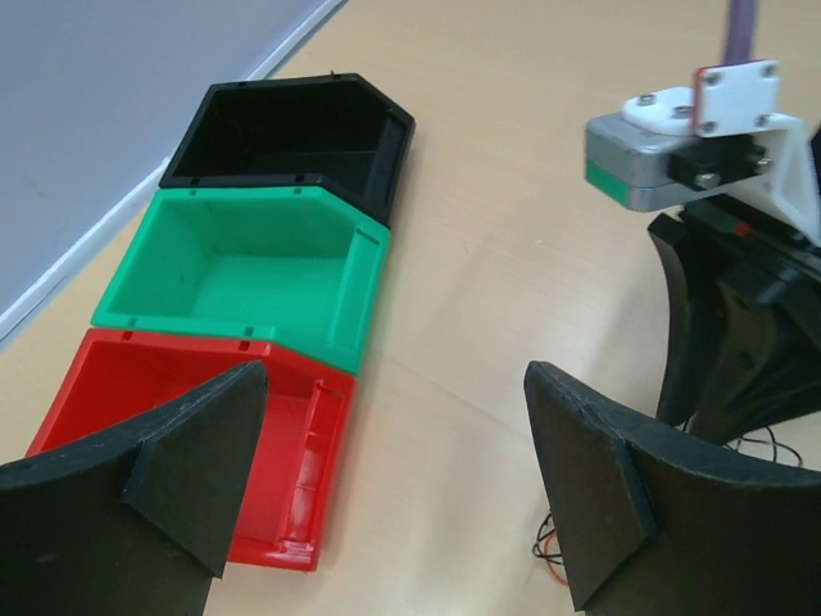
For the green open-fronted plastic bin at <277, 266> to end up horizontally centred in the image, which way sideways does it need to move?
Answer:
right
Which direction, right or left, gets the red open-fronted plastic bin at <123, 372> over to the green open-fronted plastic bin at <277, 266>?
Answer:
right
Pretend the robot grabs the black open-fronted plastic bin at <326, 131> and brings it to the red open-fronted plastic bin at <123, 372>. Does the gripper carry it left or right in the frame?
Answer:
left
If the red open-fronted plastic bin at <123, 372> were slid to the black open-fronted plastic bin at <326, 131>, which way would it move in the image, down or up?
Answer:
up
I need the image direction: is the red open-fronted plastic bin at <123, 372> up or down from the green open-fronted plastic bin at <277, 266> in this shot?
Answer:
down
